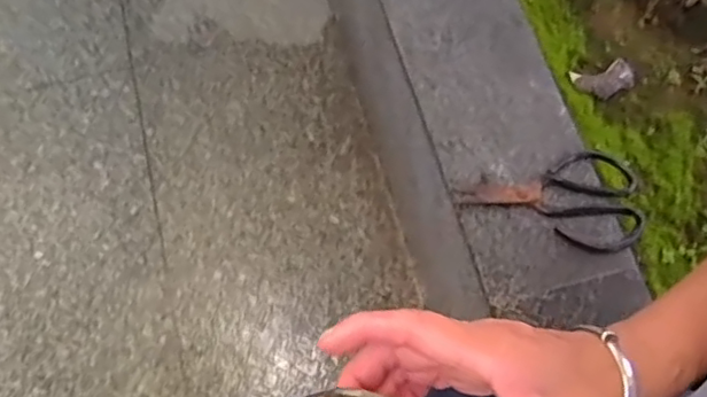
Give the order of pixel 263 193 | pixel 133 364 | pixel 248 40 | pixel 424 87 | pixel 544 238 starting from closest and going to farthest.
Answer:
pixel 544 238 → pixel 424 87 → pixel 133 364 → pixel 263 193 → pixel 248 40

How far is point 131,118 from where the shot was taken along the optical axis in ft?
3.846

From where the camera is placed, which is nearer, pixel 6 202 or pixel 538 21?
pixel 538 21

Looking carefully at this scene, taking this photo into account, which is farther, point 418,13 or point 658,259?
point 418,13

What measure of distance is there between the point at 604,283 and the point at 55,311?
788mm

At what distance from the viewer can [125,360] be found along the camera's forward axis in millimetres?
1002

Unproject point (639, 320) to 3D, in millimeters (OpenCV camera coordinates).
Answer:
(129, 55, 305)

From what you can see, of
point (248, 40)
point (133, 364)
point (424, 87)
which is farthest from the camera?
point (248, 40)

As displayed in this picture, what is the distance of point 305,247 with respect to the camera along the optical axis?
3.504 ft

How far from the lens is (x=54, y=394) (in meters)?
0.983

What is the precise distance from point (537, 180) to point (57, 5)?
992mm

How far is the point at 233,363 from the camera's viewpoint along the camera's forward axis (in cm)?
99.6

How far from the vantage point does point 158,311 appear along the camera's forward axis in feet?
3.370

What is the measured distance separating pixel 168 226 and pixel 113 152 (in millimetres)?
174

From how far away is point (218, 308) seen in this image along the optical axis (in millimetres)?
1030

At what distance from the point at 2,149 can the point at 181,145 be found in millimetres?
294

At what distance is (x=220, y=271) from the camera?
105.3 centimetres

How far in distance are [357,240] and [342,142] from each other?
7.51 inches

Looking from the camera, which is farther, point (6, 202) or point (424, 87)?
point (6, 202)

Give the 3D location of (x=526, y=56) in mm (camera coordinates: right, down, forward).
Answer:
(189, -155, 745)

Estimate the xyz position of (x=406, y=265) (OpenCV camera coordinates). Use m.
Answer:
(0.084, 0.106, 1.070)

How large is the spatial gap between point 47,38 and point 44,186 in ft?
0.996

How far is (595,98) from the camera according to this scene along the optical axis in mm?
747
